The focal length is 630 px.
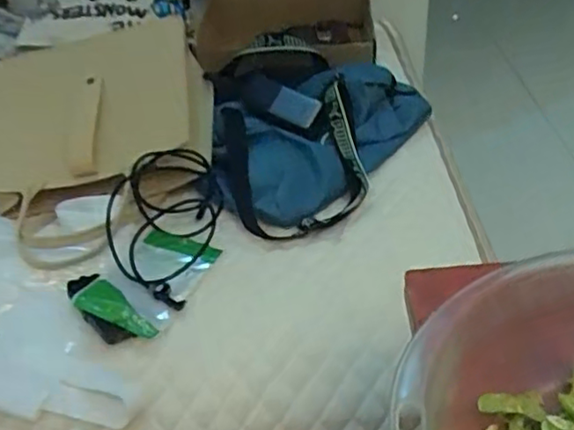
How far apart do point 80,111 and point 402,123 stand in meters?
0.584

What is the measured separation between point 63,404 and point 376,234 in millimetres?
424

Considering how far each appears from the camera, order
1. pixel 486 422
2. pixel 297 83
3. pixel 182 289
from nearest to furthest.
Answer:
pixel 486 422
pixel 182 289
pixel 297 83

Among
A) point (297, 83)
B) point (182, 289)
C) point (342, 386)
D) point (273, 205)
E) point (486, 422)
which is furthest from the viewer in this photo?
point (297, 83)

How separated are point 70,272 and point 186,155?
20.2cm

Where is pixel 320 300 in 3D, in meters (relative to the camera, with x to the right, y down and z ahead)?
(0.042, 0.105, 0.779)

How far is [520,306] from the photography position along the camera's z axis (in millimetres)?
387

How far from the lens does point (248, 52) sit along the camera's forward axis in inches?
40.15

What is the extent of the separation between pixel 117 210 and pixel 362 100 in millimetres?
388

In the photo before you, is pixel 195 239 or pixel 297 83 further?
pixel 297 83

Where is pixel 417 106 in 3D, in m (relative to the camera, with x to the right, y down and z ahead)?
(0.210, -0.174, 1.008)

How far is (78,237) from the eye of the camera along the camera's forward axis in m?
0.817

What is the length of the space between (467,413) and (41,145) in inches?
40.62

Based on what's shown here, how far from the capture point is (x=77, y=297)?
30.12 inches

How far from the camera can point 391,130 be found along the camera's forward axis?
98.0cm

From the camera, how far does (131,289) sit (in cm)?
77.6

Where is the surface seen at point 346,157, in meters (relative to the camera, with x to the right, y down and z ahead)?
(0.086, -0.083, 0.916)

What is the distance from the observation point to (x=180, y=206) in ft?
2.926

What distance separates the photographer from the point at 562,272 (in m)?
0.375

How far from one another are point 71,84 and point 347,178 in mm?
538

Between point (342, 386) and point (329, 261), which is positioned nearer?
point (342, 386)

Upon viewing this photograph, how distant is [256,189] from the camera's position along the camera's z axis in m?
0.884

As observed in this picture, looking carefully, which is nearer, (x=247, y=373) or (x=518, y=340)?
(x=518, y=340)
